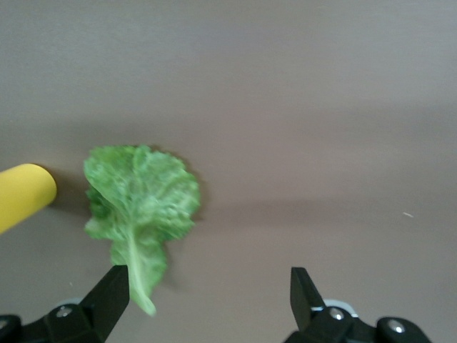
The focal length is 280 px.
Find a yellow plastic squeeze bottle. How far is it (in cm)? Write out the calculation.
Location: (27, 186)
Endpoints: (5, 171), (31, 214)
Apparent size = √((31 - 5)² + (214 - 171)²) = 50 px
Actual size ≈ 4.6 cm
Depth = focal length × actual size / apparent size = 280 × 4.6 / 50 = 25.8 cm
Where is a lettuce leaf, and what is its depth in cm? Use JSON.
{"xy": [143, 194], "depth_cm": 26.5}
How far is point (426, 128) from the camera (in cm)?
24.1
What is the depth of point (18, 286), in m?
0.342
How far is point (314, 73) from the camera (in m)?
0.233
